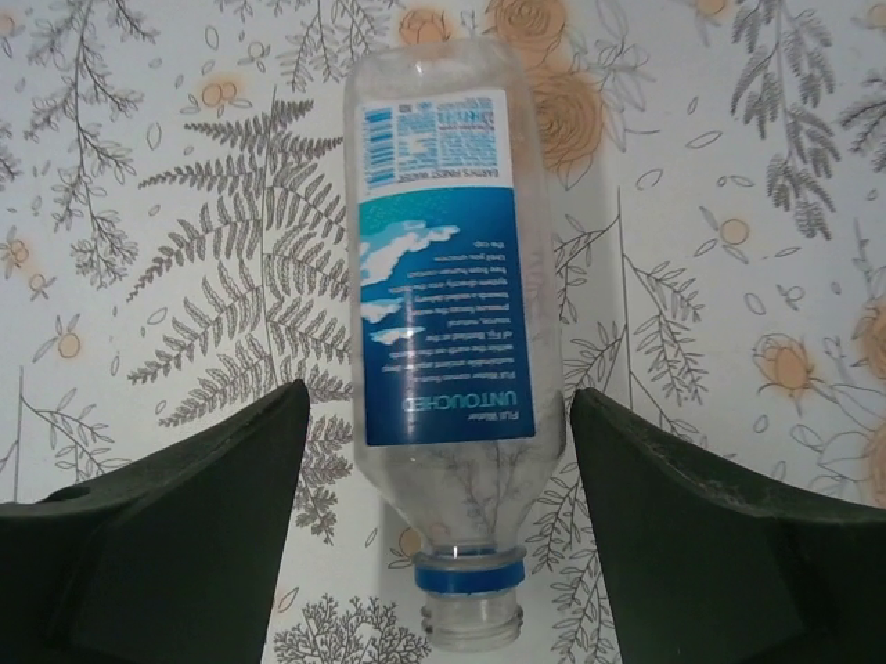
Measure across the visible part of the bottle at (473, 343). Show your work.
Real size ≈ 5.2 cm
Endpoints: (352, 348), (560, 341)
Apparent size = √((560 − 352)² + (348 − 341)²) = 208 px
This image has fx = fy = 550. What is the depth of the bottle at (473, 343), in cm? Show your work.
Depth = focal length × real size / apparent size = 550 × 5.2 / 208 = 13.8 cm
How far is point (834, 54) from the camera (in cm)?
19.5
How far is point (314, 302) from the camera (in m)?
0.190
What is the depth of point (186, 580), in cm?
8.1
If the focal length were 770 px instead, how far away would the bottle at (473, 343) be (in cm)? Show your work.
Depth = focal length × real size / apparent size = 770 × 5.2 / 208 = 19.2 cm
